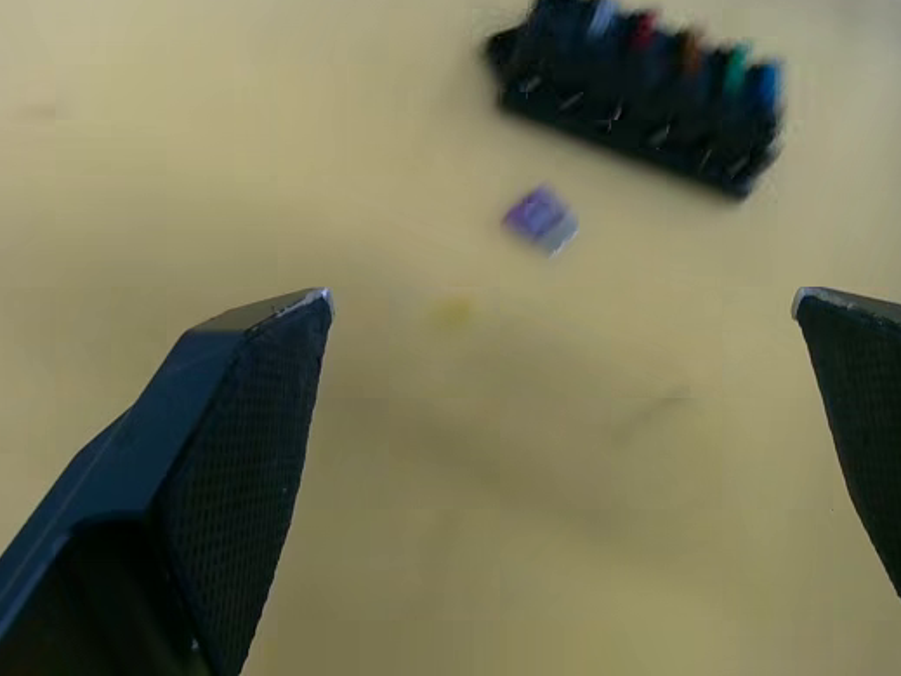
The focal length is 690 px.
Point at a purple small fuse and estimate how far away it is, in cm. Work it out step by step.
Position in the image: (540, 216)
Endpoints: (520, 200), (564, 244)
Size in the image = sqrt((564 - 520)**2 + (244 - 200)**2) = 62 px
Physical size ~ 2.0 cm
Distance from the camera = focal length * physical size / size in the image = 690 * 2.0 / 62 = 22.3 cm
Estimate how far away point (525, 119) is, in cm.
24.0
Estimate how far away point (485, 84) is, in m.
0.246
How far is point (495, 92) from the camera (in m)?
0.243
